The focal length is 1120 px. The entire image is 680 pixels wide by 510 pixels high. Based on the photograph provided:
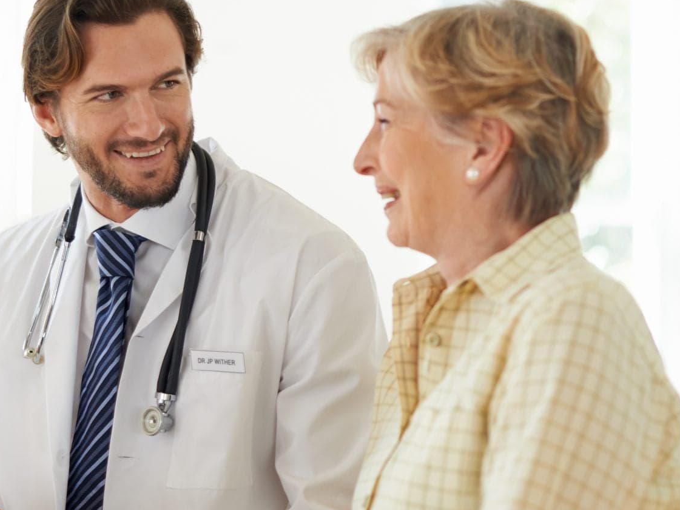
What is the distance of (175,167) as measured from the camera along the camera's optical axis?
1.96 metres

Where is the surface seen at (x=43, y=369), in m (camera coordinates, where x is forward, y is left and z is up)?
(1.94, 0.51, -0.20)

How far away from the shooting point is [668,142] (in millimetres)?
3918

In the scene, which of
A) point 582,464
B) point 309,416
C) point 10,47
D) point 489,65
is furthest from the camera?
point 10,47

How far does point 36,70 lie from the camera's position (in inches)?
81.0

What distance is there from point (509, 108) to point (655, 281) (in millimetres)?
2749

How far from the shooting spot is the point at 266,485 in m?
1.84

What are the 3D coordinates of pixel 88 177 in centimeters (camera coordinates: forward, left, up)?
(206, 46, 14)

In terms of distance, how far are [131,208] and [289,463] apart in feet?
1.89

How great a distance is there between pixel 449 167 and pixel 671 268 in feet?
8.92

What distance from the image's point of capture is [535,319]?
3.88 ft

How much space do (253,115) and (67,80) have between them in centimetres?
129

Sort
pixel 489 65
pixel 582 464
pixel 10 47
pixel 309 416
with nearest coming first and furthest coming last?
pixel 582 464 → pixel 489 65 → pixel 309 416 → pixel 10 47

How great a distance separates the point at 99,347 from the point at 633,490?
3.40 feet

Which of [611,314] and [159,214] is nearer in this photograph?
[611,314]

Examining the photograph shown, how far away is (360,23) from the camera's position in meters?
3.37

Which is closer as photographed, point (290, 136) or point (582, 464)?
point (582, 464)

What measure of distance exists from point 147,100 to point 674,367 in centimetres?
251

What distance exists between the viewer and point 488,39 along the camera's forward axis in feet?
4.39

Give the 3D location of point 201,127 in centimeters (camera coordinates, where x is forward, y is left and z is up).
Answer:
(327, 40, 37)

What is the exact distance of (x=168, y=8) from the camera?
6.76 feet

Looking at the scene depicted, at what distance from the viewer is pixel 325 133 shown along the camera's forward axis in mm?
3334
